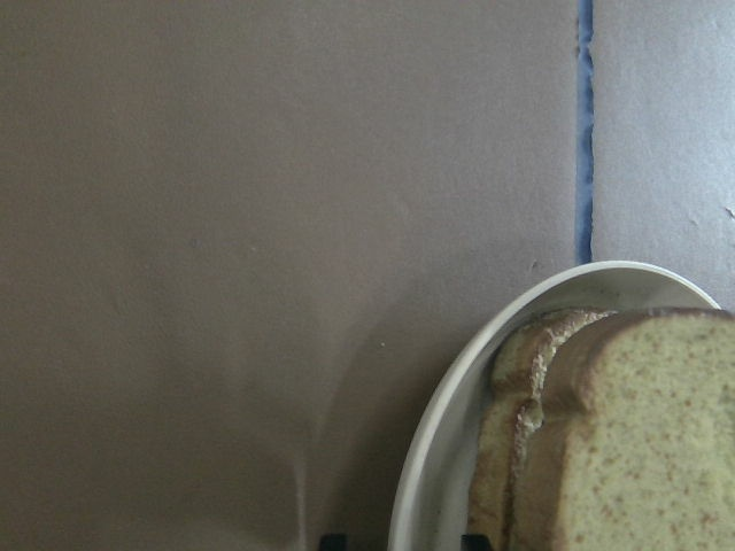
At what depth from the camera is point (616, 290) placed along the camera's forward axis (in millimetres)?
206

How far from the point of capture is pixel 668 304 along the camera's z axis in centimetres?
21.4

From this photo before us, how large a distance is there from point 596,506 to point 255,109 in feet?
0.492

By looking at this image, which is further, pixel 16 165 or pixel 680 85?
pixel 680 85

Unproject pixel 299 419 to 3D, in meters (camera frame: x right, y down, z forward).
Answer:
(-0.021, 0.043, 0.165)

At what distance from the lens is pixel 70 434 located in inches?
5.41

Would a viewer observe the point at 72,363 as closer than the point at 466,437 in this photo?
Yes

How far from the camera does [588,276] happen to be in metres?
0.197

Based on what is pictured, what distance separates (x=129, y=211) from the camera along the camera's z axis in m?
0.147

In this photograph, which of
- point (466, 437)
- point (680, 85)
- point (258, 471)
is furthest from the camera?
point (680, 85)

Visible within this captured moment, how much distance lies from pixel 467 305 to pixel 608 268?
5.4 centimetres

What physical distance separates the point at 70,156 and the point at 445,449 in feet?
0.464

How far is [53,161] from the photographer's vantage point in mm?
139

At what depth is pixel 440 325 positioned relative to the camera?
19.0 centimetres

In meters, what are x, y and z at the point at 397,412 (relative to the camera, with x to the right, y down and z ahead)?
(0.010, 0.045, 0.180)

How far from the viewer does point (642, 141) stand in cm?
24.6

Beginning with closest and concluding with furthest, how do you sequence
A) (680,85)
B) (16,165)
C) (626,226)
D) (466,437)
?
(16,165) → (466,437) → (626,226) → (680,85)

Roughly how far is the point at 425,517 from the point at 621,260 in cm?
14.0

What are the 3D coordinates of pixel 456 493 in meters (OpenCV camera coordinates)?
(0.030, 0.072, 0.179)

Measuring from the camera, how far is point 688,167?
261 millimetres

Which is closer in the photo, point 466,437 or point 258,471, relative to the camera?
point 258,471

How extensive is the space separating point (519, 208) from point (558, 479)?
106mm

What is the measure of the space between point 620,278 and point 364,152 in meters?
0.108
